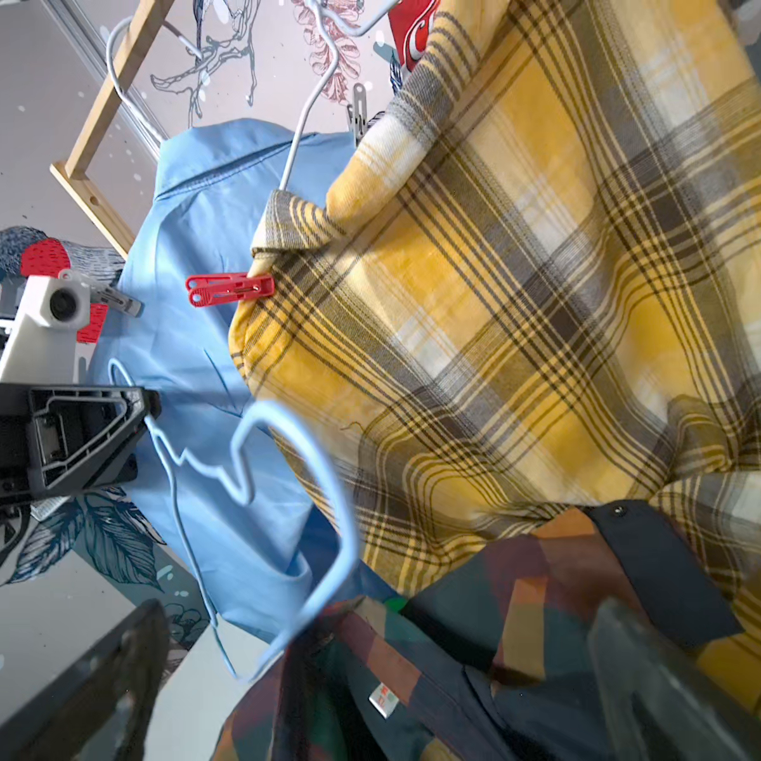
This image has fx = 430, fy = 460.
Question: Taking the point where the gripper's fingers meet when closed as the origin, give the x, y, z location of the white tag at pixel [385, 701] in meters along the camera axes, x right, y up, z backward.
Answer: (0.005, -0.165, -0.208)

